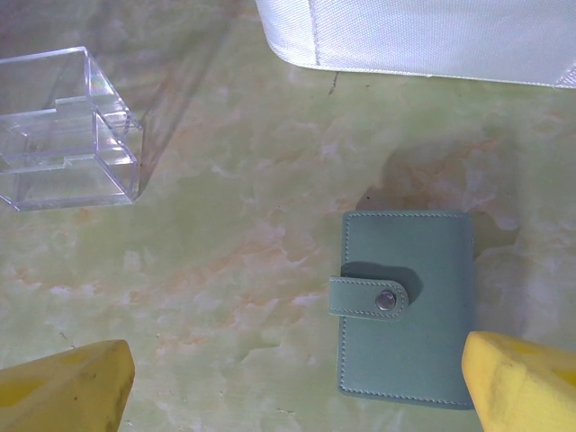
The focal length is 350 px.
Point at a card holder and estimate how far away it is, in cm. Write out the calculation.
Location: (405, 307)
Opposite edges: (402, 211), (402, 401)
Span in pixels = 401 - 211 = 190 px
Real span ≈ 10.3 cm
Distance from the camera = focal length · real span / span in pixels = 350 · 10.3 / 190 = 19.0 cm
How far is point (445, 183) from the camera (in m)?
0.225
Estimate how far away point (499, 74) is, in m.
0.221
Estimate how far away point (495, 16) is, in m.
0.180
